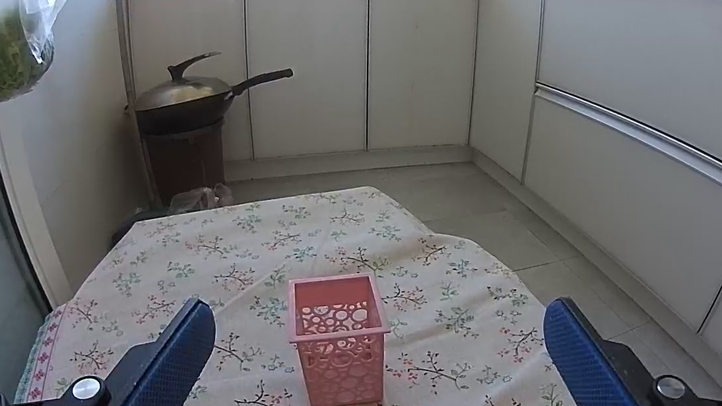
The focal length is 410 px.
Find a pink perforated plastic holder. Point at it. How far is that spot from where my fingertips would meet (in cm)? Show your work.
Where the fingertips would meet: pixel (380, 297), depth ≈ 13.1 cm
Pink perforated plastic holder: pixel (346, 332), depth ≈ 29.2 cm
Forward = object depth - fingertip depth = 29.2 - 13.1 = 16.1 cm
Right of the fingertips ≈ -2.5 cm
Down from the fingertips ≈ 7.1 cm
Total distance = √(forward² + right² + down²) = √(16.1² + (-2.5)² + 7.1²) = 17.8 cm
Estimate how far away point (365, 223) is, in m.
0.63
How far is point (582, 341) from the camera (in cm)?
8.6
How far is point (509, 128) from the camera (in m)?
1.27
